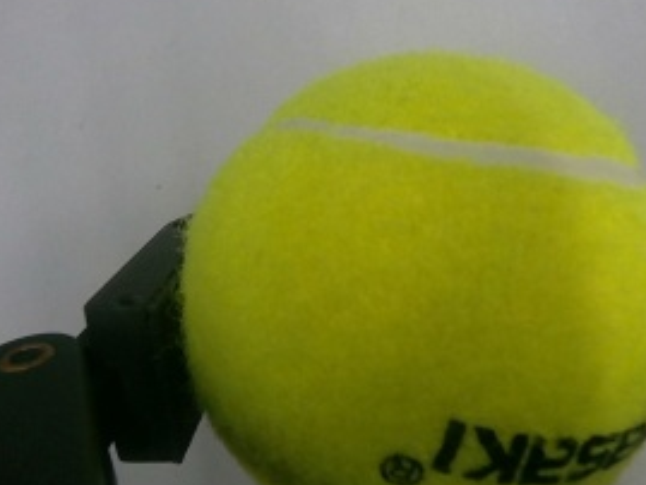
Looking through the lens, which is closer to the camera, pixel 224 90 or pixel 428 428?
pixel 428 428

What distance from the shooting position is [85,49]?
0.15 meters

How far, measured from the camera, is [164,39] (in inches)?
5.86

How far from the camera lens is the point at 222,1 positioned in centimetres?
14.7

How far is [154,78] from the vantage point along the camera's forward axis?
0.15 metres

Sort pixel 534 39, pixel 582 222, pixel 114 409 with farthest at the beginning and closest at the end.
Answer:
pixel 534 39 → pixel 114 409 → pixel 582 222

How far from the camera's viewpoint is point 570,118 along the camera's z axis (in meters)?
0.06

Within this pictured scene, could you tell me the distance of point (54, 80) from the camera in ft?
0.51

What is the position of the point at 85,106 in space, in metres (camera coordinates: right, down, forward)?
(-0.065, -0.037, 0.151)

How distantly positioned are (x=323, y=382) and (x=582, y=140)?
42 millimetres

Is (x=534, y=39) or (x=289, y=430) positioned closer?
(x=289, y=430)

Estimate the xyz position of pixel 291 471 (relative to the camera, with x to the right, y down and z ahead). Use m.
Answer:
(-0.004, 0.028, 0.065)

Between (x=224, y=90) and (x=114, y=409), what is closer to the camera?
(x=114, y=409)

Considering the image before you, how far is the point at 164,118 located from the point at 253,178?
0.09m

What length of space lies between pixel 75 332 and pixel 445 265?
0.12 m

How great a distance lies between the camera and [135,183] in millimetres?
144

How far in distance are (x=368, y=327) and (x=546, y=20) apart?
10.9cm

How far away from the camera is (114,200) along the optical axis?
0.14 m

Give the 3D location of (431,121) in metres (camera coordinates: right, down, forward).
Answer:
(0.013, -0.014, 0.060)

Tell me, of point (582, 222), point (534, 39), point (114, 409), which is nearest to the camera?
point (582, 222)

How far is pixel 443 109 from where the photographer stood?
6.1cm

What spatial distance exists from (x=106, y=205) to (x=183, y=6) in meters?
0.06

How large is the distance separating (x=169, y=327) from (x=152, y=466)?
2.74 inches
